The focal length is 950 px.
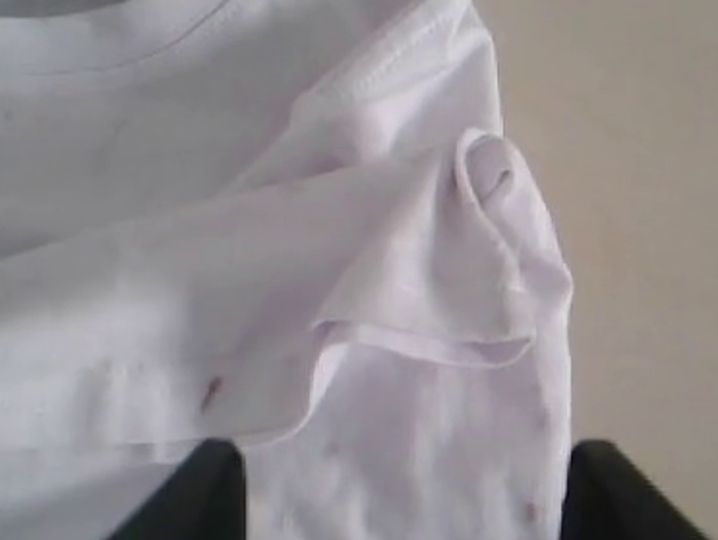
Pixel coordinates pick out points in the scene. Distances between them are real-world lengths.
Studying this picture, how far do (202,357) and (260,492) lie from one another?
0.117 ft

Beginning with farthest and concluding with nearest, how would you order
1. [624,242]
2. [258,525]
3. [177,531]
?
[624,242] → [258,525] → [177,531]

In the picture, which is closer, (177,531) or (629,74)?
(177,531)

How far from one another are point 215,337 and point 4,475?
5.6 cm

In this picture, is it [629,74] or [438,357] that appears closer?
[438,357]

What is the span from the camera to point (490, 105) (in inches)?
10.89

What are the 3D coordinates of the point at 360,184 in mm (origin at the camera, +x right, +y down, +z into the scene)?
(1, -23, 252)

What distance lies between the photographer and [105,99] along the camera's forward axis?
253 millimetres

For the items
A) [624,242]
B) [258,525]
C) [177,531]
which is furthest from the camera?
[624,242]

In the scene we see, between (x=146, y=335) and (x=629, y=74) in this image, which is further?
(x=629, y=74)

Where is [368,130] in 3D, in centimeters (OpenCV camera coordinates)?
(0.3, -3.8, 25.9)

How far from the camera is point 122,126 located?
0.255m

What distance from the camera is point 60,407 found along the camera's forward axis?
8.94 inches

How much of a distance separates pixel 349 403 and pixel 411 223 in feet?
0.163

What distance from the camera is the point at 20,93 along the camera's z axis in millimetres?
259

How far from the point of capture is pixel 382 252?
0.245 metres

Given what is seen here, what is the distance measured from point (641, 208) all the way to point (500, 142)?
0.057 meters

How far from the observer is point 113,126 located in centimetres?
25.5

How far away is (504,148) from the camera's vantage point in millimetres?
252

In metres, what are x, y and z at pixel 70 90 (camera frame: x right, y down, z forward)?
(-0.075, -0.047, 0.254)

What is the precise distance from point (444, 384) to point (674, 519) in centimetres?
13.7

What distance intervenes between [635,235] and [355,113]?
0.302 feet

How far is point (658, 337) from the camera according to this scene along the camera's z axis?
0.275 metres
